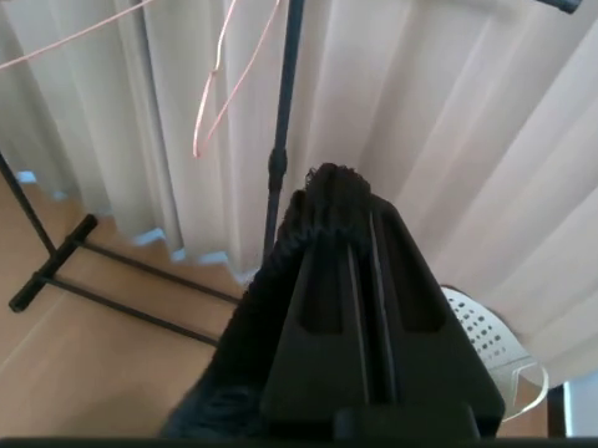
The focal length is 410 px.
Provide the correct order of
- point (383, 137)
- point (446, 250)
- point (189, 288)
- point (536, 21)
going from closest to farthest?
point (536, 21) < point (383, 137) < point (446, 250) < point (189, 288)

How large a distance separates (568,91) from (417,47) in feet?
0.87

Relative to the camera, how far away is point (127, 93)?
109.3cm

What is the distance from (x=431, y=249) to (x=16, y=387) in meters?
1.25

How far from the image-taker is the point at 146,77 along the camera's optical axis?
94.1 cm

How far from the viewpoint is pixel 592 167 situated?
0.72 m

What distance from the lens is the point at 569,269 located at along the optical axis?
93.3cm

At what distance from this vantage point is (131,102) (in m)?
1.12

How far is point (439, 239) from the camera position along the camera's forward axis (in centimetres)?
102.2

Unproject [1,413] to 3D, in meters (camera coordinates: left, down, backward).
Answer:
(0.829, 0.532, -1.177)

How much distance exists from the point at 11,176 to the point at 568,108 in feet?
4.33

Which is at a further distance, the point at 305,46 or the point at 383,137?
the point at 383,137

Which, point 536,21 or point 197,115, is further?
point 197,115

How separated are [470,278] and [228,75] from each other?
83.5 cm

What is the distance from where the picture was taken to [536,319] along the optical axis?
1120mm

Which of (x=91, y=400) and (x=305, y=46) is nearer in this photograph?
(x=305, y=46)

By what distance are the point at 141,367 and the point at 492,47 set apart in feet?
4.17

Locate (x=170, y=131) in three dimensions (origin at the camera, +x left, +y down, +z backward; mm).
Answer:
(323, -234, -1041)

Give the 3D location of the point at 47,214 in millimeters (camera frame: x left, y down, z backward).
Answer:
(950, -35, -1590)

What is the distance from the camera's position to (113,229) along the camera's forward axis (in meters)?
1.58

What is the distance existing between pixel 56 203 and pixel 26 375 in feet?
2.18

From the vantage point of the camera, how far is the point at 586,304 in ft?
3.22

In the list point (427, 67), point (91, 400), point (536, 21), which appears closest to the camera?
point (536, 21)
